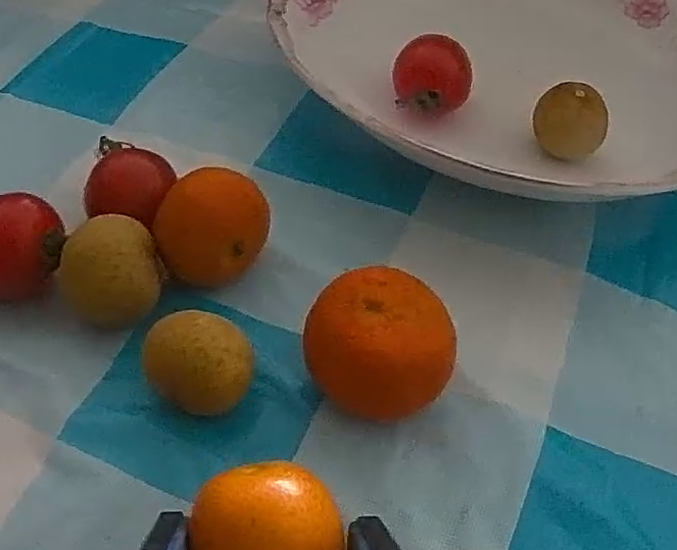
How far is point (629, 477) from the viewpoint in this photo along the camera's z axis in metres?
0.18

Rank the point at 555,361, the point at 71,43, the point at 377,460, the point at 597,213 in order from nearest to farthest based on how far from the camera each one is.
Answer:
1. the point at 377,460
2. the point at 555,361
3. the point at 597,213
4. the point at 71,43

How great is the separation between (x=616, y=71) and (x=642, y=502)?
17.6 cm

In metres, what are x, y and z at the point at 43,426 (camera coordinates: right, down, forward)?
(-0.073, 0.037, 0.177)

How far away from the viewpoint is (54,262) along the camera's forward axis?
19.4cm

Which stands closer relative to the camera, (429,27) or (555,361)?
(555,361)

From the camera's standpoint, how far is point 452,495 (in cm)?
17.1

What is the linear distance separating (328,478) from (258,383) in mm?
31

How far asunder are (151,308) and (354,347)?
0.190 ft

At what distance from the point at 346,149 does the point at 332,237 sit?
0.136ft

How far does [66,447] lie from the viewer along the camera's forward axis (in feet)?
0.57

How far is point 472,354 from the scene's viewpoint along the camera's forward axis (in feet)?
0.65

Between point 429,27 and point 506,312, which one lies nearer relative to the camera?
point 506,312

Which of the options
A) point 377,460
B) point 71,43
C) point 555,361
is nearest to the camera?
point 377,460

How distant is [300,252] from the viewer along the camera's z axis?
220 mm

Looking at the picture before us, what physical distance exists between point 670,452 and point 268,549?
0.382ft

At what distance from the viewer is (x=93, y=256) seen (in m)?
0.19

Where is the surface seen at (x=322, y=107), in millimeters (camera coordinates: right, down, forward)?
(-5, -60, 266)

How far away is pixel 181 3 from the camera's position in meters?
0.31

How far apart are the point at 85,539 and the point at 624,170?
195 mm

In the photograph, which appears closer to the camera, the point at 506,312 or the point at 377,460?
the point at 377,460

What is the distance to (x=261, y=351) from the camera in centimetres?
19.6

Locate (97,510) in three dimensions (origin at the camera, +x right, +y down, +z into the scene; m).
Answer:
(-0.055, 0.054, 0.163)
